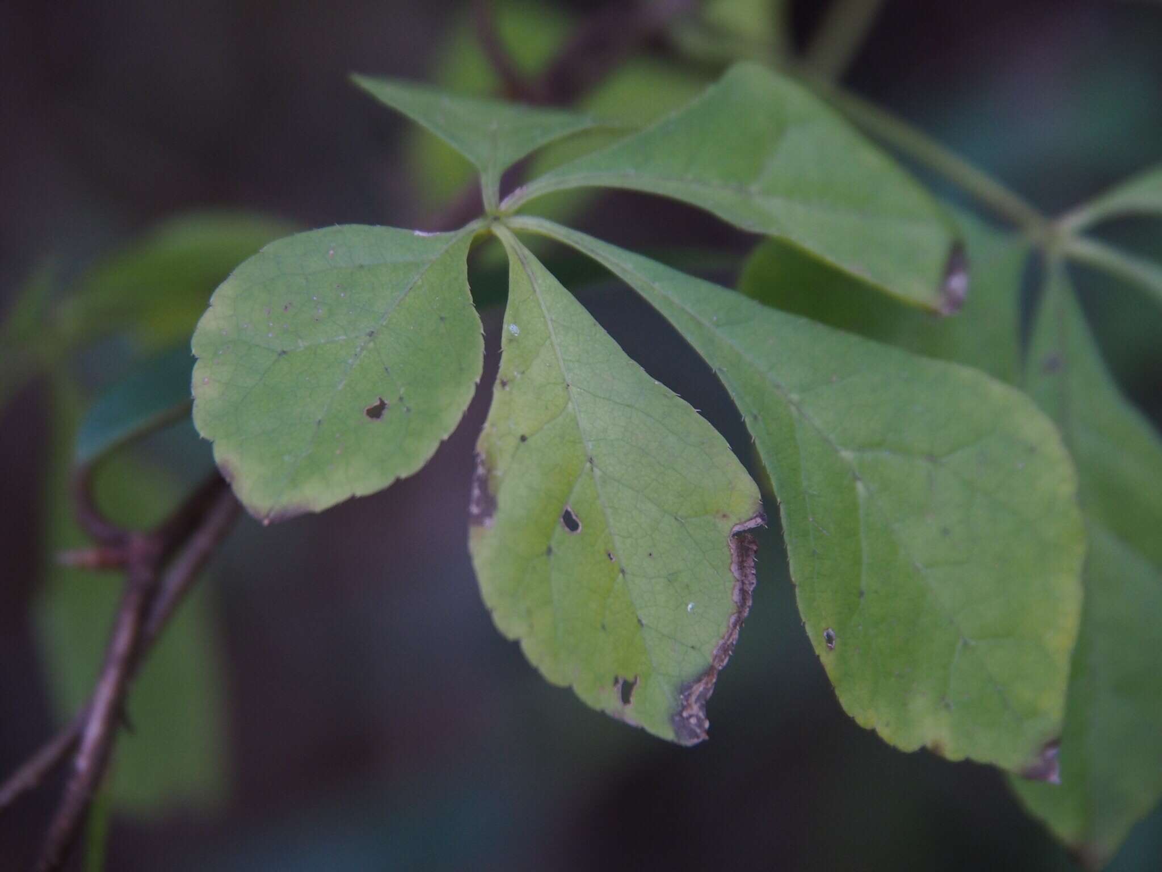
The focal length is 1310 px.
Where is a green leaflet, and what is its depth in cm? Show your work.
Location: (900, 521)
Edge pixels: (533, 219), (1057, 735)
Apparent span = sqrt((1057 - 533)^2 + (735 - 219)^2) = 735 px
Actual span ≈ 4.9 cm
Depth = focal length * actual span / apparent span = 1310 * 4.9 / 735 = 8.7 cm
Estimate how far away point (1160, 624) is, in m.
0.102
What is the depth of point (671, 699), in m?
0.078
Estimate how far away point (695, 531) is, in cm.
8.0
